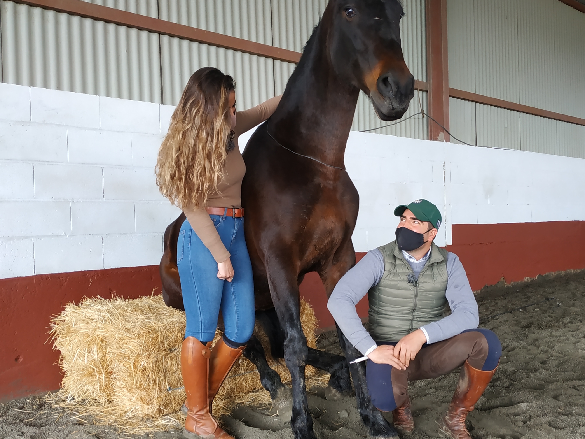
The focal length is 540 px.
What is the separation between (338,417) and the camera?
250 cm

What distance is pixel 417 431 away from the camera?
228cm

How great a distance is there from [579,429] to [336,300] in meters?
1.22

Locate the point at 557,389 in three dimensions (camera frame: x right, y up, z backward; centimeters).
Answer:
(142, -91, -277)

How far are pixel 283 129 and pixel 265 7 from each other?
2.44 metres

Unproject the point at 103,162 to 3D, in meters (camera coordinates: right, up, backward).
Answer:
(-1.16, 0.35, -3.44)

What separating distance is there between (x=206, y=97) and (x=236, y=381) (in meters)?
1.54

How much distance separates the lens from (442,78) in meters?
5.69

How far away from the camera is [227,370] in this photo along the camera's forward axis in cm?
236

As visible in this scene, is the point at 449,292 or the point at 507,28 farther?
the point at 507,28

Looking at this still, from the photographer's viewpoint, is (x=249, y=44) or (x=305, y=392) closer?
(x=305, y=392)

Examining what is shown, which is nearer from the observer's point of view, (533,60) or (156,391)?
(156,391)

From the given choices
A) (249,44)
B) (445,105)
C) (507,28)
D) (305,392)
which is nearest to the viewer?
(305,392)

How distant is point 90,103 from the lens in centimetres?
341

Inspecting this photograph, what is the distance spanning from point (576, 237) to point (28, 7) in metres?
7.26

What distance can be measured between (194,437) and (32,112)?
2043 millimetres

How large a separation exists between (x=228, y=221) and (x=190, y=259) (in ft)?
0.69

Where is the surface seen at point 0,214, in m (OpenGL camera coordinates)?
(-1.57, 0.02, -3.01)

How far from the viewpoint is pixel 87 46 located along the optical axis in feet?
11.4

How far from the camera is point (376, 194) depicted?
16.4 ft

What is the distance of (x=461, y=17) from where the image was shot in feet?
20.4

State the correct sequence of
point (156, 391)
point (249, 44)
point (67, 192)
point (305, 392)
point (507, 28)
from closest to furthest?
point (305, 392)
point (156, 391)
point (67, 192)
point (249, 44)
point (507, 28)

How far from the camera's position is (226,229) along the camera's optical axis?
2166 millimetres
